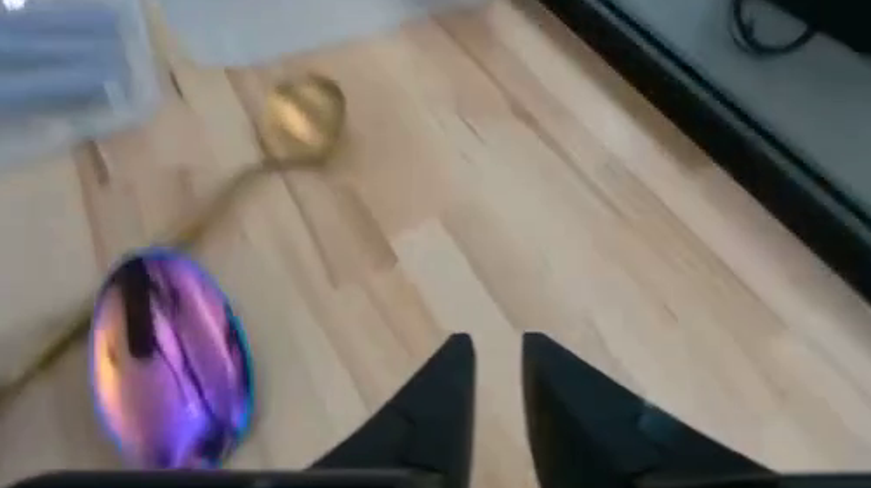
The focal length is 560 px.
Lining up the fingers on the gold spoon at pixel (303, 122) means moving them 72mm to the left and 26mm up.
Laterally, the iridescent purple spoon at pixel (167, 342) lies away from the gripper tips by 83mm to the left.
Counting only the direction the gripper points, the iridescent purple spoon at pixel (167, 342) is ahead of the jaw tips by 30mm.
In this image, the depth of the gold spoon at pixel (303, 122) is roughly 231mm.
